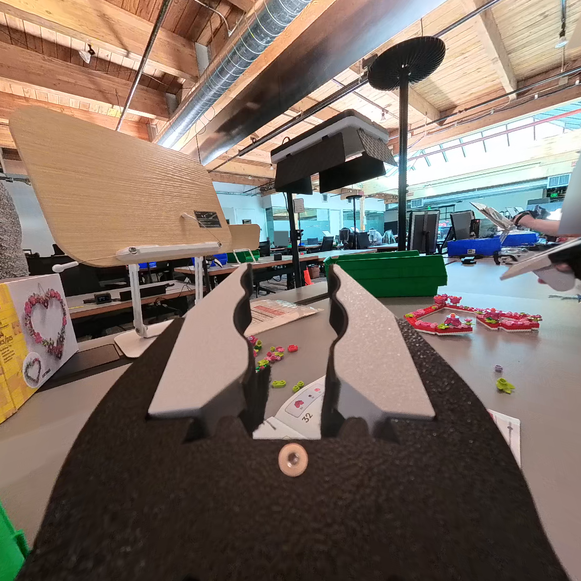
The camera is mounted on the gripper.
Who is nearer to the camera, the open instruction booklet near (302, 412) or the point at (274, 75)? The open instruction booklet near (302, 412).
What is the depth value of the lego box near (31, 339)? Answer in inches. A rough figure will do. Around 12 inches.
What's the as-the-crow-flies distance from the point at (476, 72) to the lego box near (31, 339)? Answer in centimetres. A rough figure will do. Around 622 centimetres.
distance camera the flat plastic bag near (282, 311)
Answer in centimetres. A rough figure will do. Around 57 centimetres.
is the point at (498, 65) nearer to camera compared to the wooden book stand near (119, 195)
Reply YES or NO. NO.
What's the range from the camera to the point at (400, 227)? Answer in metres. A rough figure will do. Around 1.61 metres.
